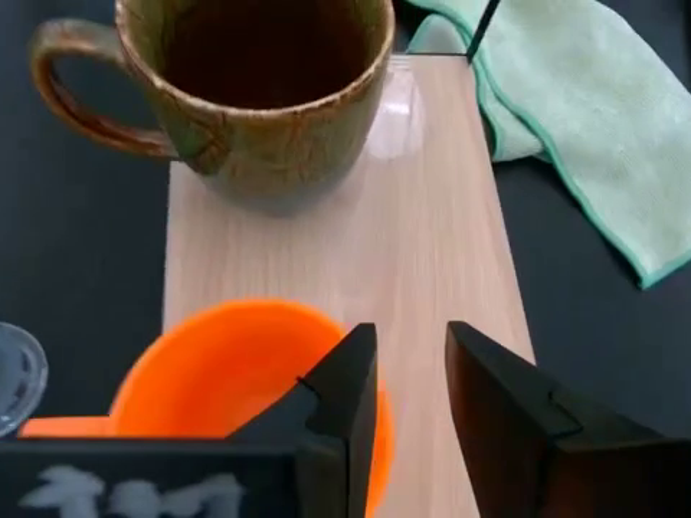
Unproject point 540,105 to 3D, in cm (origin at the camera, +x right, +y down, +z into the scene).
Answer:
(15.5, -12.2, 36.1)

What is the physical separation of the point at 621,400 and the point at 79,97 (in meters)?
0.431

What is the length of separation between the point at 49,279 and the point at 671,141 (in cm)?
45.7

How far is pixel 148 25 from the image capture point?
18.0 cm

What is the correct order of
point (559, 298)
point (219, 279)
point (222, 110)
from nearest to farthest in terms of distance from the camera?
point (222, 110) < point (219, 279) < point (559, 298)

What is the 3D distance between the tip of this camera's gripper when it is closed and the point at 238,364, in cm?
8.2

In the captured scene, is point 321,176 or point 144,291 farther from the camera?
point 144,291

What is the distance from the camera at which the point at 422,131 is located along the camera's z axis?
30.6 cm

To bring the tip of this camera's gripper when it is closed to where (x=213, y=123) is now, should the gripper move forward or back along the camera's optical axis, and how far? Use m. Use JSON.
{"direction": "forward", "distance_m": 0.053}

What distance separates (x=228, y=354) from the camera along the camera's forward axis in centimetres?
16.4

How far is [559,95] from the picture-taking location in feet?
1.198

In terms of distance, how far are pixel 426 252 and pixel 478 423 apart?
199mm

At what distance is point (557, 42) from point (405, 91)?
0.165 meters

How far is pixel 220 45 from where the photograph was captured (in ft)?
0.703

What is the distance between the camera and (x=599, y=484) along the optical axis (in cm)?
4.6

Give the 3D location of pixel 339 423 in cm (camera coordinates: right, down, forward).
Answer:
(-0.1, 2.2, 6.1)

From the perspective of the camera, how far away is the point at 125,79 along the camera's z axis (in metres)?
0.351

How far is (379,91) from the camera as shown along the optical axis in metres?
0.181

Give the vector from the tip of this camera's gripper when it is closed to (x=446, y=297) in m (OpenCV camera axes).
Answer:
(0.044, 0.003, 0.158)

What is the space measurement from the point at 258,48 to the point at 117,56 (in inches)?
2.52

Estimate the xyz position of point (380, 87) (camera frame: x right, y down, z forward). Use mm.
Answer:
(14, -67, 181)

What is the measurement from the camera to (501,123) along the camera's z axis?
356mm

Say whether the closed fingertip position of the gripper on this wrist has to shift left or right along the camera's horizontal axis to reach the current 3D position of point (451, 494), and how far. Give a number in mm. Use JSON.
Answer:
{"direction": "right", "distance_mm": 38}

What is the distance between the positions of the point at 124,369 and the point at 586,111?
379 mm

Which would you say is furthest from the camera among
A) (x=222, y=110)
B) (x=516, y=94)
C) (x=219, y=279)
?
(x=516, y=94)

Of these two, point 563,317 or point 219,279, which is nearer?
point 219,279

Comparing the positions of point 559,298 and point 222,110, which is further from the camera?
point 559,298
